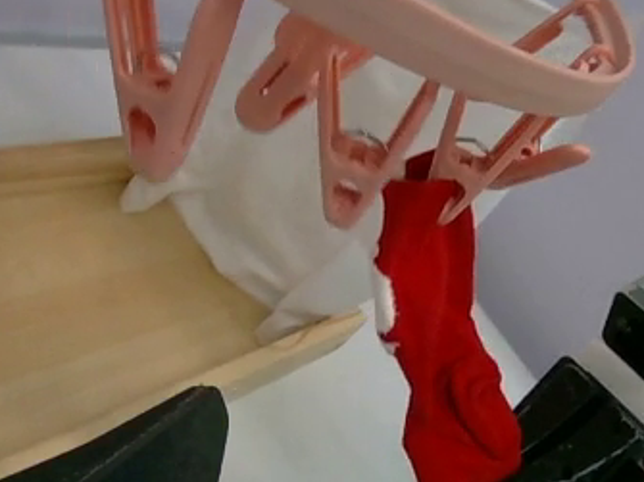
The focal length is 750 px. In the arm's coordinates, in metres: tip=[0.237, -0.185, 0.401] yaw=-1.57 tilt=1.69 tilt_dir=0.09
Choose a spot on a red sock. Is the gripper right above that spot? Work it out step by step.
Red sock: pixel (462, 429)
Going straight down, the gripper lands: below the picture
Gap right in the picture ≈ 0.077 m
Gap up in the picture ≈ 0.088 m
Picture right, in the arm's axes = (cos(yaw), sin(yaw)) = (cos(-1.57), sin(-1.57)) = (0.001, -1.000)
Picture up, in the arm's axes = (-sin(yaw), cos(yaw)) = (1.000, 0.001)
Move = gap right × picture right + gap up × picture up = 0.077 × (0.001, -1.000) + 0.088 × (1.000, 0.001) = (0.088, -0.077) m
New position = tip + move = (0.237, -0.185) + (0.088, -0.077) = (0.325, -0.262) m
Length of the move = √(0.088² + (-0.077)²) = 0.117 m
Lined up (within 0.02 m)? 0.117 ≥ 0.02, so no
